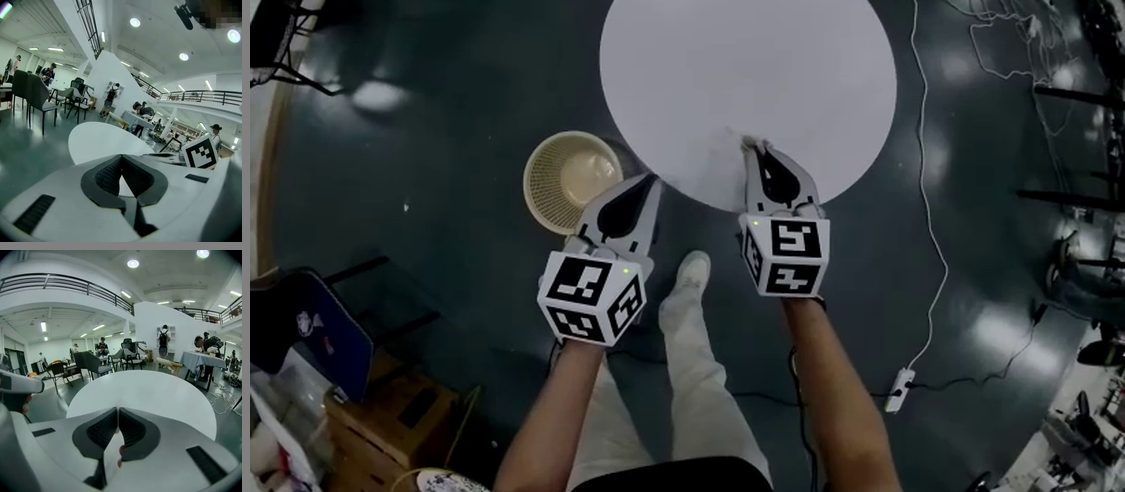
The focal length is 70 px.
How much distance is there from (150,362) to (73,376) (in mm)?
3797

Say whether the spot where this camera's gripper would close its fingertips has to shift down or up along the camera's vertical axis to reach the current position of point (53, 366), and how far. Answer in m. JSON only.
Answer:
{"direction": "up", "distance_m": 0.161}

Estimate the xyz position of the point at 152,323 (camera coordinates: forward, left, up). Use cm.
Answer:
(350.0, -179.8, 267.1)

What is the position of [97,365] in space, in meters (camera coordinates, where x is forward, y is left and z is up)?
(1.178, 0.406, 0.102)

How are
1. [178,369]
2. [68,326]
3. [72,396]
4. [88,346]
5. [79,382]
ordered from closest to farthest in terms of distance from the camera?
[178,369] → [72,396] → [79,382] → [68,326] → [88,346]

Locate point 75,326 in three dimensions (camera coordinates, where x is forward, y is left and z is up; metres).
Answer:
(3.784, 2.931, 2.969)

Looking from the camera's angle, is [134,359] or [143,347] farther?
[143,347]

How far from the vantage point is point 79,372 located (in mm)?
2286

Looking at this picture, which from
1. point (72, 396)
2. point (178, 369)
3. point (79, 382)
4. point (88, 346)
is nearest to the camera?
point (178, 369)

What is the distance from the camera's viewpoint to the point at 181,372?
231.0cm

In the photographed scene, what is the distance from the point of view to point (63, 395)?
126.9cm

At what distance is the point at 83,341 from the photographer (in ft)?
17.93

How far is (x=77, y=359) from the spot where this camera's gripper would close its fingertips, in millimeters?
1774

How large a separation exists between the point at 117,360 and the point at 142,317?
356.4cm

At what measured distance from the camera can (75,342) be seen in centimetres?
522.4

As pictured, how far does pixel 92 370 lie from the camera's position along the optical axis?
131.3 centimetres

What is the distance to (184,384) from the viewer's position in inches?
11.47

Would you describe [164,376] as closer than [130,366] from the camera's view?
Yes

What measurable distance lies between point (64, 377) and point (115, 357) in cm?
169.2

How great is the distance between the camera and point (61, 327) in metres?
3.19

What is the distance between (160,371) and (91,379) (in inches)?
93.91

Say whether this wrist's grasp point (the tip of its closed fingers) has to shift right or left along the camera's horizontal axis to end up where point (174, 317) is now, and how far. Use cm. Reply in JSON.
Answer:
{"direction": "right", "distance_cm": 279.7}

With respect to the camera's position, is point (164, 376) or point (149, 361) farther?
point (149, 361)

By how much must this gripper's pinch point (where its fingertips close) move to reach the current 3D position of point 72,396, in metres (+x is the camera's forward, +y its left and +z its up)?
(1.156, 0.983, -0.478)

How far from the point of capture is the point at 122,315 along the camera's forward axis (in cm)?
317.7

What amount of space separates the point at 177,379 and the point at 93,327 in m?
5.81

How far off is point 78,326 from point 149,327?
449.2 cm
